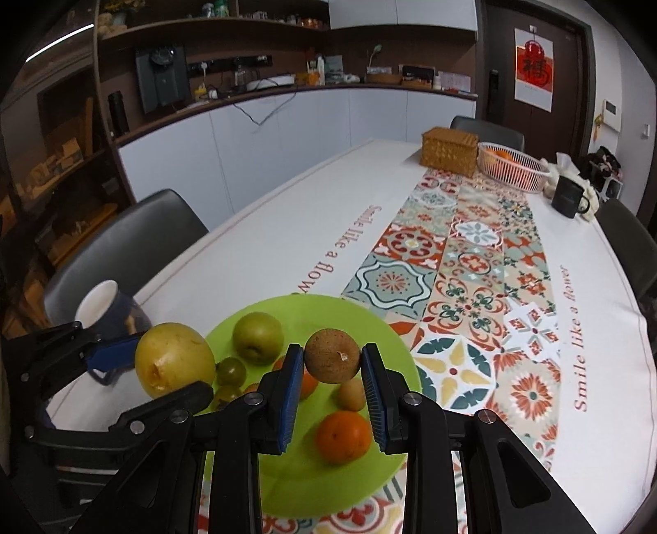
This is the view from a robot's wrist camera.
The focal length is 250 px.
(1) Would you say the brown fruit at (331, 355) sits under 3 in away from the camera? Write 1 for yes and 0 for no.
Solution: 0
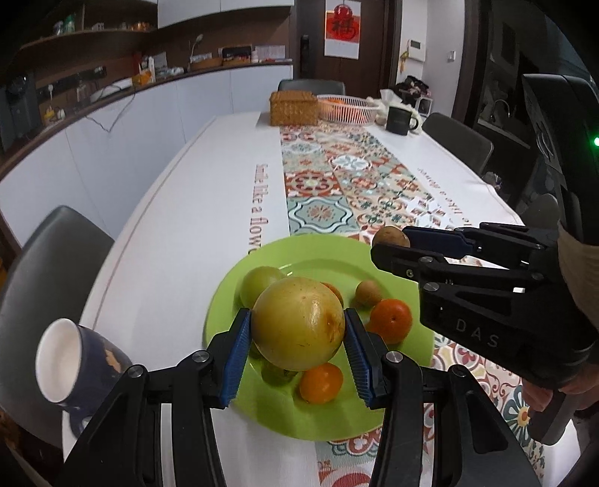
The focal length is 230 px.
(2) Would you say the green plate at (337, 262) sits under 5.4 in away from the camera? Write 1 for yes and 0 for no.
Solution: 0
